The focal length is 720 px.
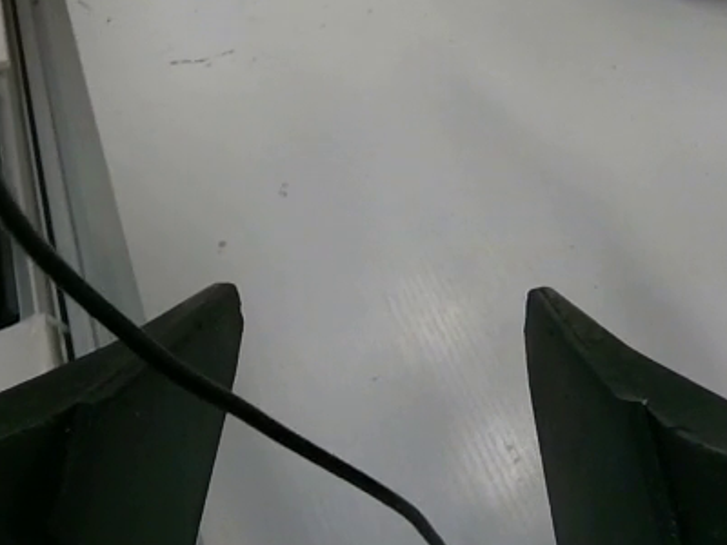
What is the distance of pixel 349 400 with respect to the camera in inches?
11.58

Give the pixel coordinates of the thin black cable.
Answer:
(246, 416)

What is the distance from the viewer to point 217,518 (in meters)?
0.283

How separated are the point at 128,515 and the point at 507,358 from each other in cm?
20.9

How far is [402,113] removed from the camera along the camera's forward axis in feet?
1.201

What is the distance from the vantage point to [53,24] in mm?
500

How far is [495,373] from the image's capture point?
0.285 m

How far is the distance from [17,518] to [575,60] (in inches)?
13.62

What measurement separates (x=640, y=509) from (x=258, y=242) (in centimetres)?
28.3

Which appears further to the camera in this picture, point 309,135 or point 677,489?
point 309,135

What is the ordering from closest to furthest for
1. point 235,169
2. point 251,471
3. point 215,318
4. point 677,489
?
point 677,489, point 215,318, point 251,471, point 235,169

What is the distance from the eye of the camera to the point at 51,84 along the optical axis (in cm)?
46.9

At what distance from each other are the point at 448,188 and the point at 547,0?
0.138 meters

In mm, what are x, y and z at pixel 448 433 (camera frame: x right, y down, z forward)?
(33, 61, 277)

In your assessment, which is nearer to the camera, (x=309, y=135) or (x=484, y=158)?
(x=484, y=158)

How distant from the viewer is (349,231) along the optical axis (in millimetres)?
336

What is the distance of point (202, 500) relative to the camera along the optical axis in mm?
131

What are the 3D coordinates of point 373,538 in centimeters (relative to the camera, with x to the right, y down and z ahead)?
(0.4, 9.5, 26.5)
